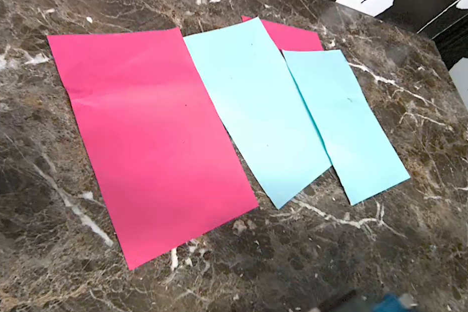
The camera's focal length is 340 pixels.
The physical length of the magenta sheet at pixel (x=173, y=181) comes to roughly 21 centimetres.
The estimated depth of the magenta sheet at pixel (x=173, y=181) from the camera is 31 centimetres.
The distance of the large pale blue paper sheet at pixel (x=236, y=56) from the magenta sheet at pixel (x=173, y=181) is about 19 centimetres.
